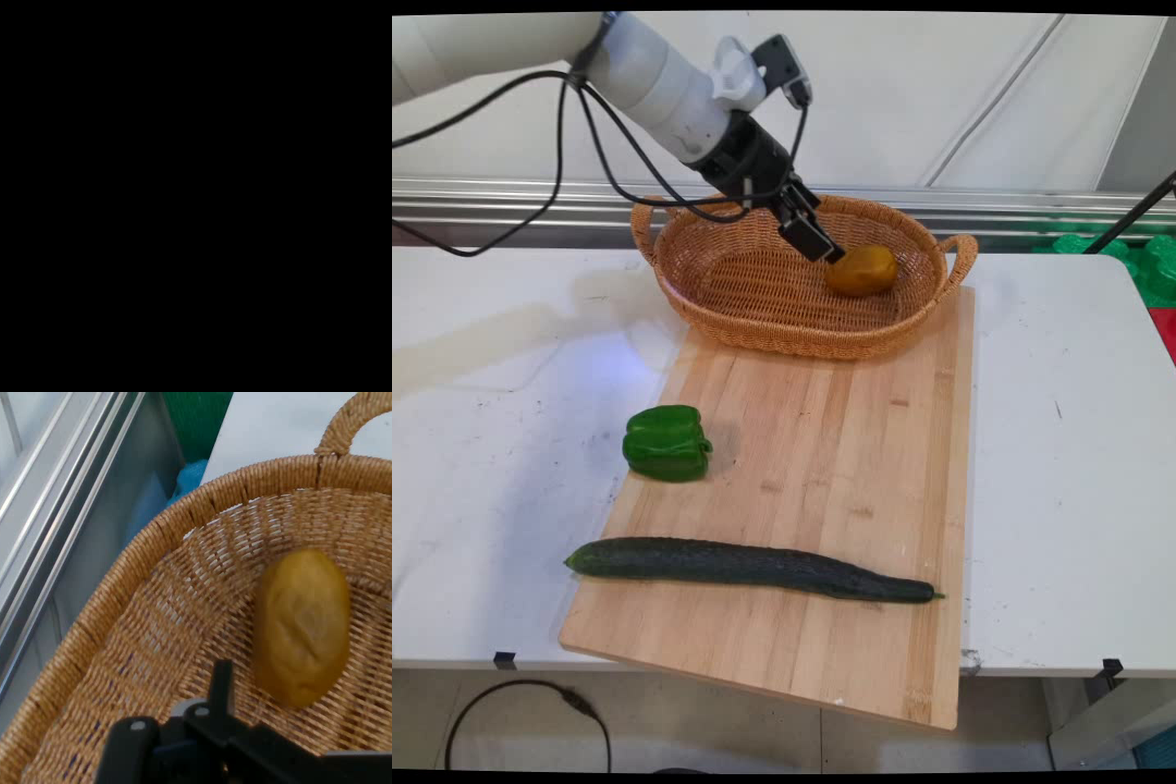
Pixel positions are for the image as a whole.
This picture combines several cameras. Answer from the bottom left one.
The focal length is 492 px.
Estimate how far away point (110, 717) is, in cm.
28.9
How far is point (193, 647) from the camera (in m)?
0.32
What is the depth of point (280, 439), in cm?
41.8
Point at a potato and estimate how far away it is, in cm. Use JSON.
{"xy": [301, 626], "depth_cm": 26.4}
